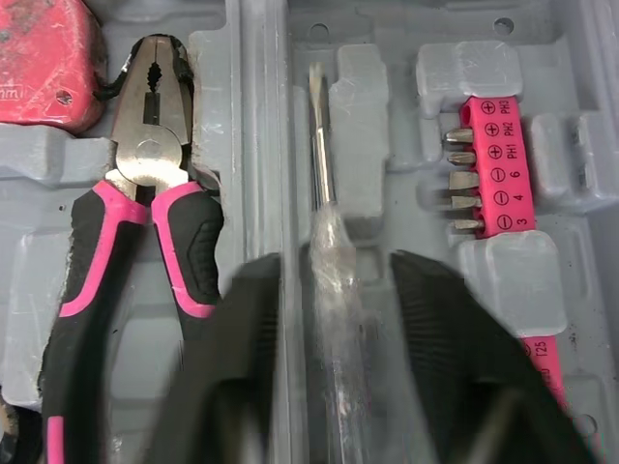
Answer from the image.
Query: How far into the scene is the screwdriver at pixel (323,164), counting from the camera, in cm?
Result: 12.7 cm
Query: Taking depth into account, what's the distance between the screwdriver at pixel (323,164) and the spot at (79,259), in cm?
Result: 8.5 cm
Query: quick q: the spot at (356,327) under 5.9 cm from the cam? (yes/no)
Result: no
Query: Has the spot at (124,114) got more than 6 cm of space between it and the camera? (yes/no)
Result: yes
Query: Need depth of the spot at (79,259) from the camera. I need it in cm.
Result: 12.1 cm
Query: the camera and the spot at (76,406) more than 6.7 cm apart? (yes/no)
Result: yes
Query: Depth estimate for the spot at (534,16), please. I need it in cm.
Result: 14.0 cm
